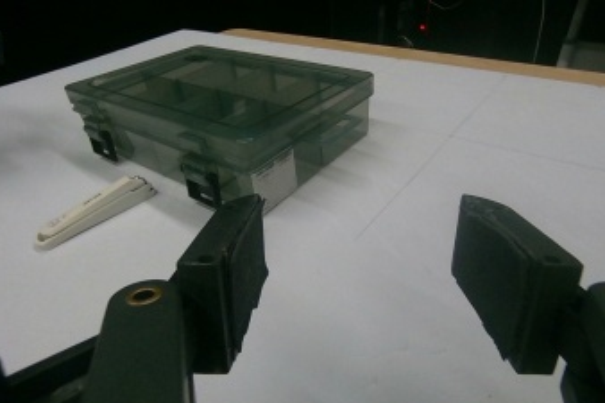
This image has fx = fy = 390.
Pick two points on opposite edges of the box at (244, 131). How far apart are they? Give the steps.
Real size ~ 20.2 cm
Opposite edges: (75, 105), (347, 148)
Size in the image = sqrt((347 - 75)**2 + (148 - 105)**2) = 275 px
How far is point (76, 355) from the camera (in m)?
0.064
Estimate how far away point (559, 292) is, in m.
0.071
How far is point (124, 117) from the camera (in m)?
0.256
